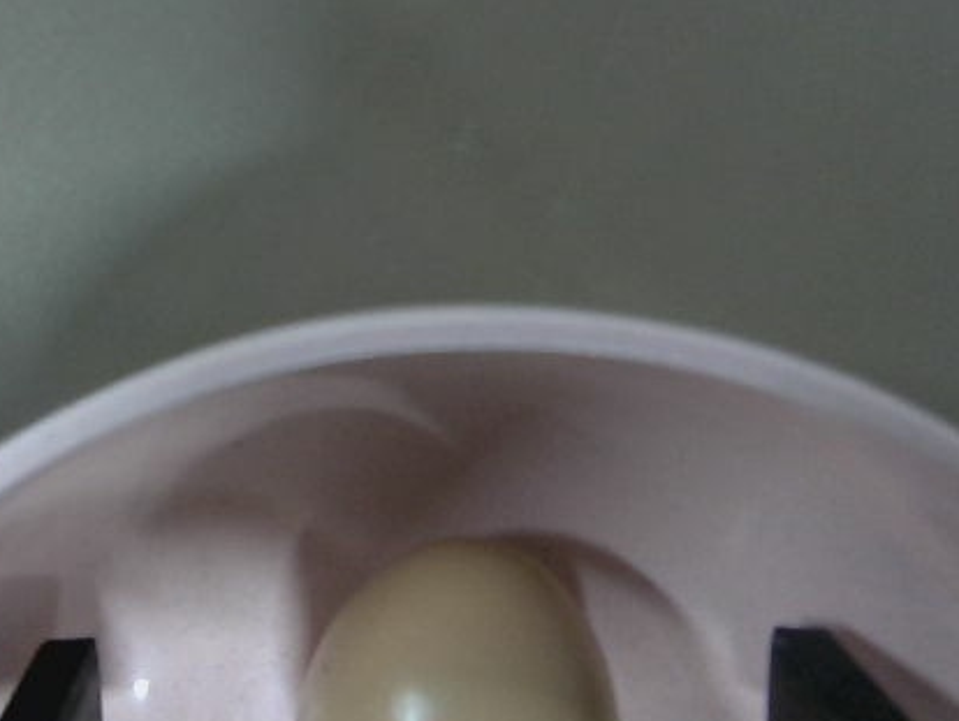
The Euclidean distance from the gripper fingertips to the brown egg seen at (x=457, y=708) is 27 mm.
